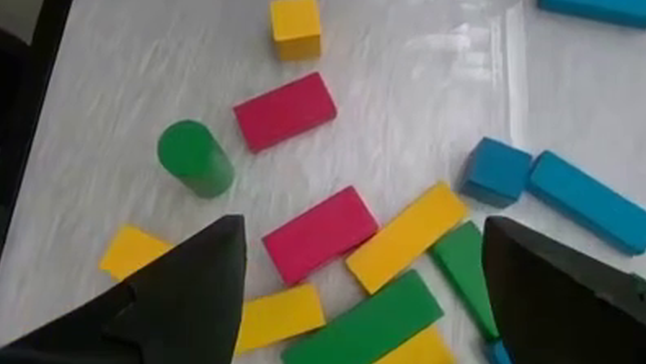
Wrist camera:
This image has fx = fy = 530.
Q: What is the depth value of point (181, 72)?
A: Estimated at 35.9 cm.
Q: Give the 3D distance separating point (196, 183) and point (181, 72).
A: Straight line: 10.3 cm.
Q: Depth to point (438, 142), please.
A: That's 34.1 cm.
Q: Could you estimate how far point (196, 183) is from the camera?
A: 29.4 cm from the camera.
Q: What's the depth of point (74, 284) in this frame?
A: It's 32.9 cm away.
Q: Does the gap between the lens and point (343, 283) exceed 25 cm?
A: yep
